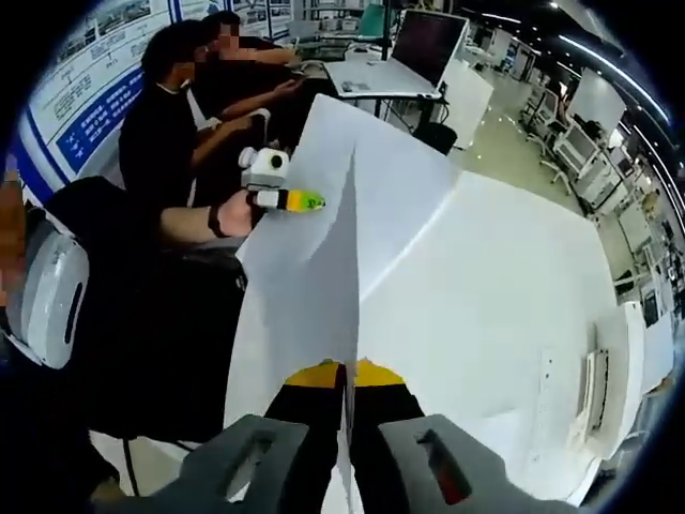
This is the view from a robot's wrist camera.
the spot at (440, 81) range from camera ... 15 inches
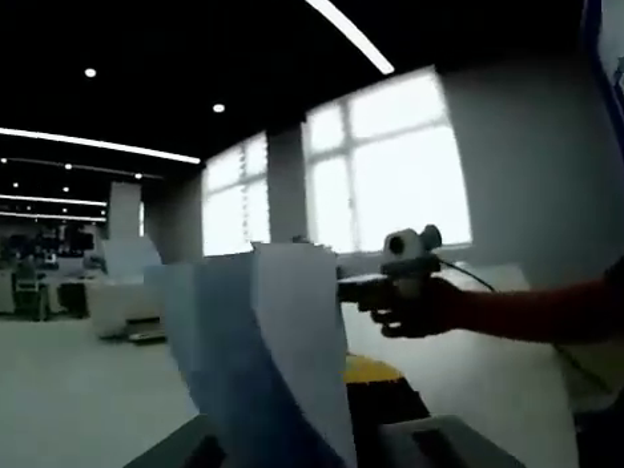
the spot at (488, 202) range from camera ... 83 inches
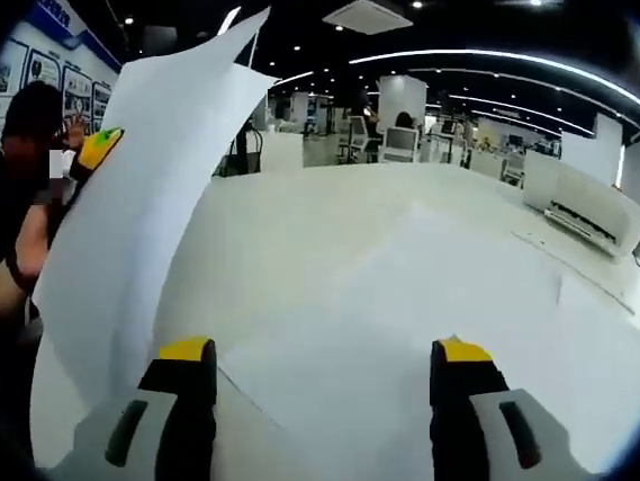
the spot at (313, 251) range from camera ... 9 inches
